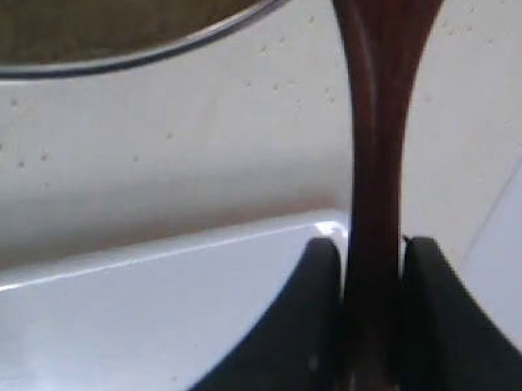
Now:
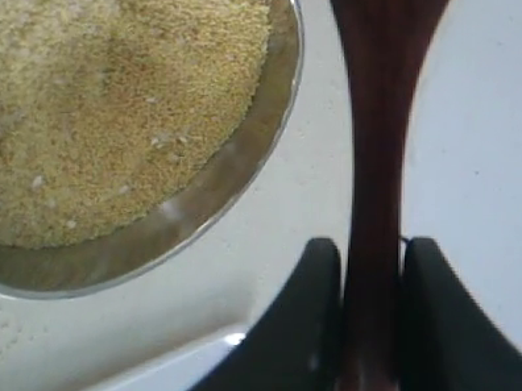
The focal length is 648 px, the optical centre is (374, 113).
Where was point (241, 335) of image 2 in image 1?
[341, 224]
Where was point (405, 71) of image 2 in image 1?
moved
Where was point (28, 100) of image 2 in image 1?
out of view
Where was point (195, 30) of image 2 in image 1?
out of view
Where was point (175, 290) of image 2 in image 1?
[251, 144]
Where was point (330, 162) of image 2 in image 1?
[500, 10]
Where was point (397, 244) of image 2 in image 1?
on the gripper
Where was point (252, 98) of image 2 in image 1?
out of view
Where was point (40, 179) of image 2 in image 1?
out of view
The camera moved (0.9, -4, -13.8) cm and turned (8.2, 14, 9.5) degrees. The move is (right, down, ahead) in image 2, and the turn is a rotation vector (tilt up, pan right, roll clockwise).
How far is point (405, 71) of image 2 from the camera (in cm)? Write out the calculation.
Same point in image 1: it moved, so can't triangulate
Depth ≈ 9.7 cm
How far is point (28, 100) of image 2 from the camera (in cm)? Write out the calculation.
Same point in image 1: out of view, so can't triangulate
Depth ≈ 20.5 cm
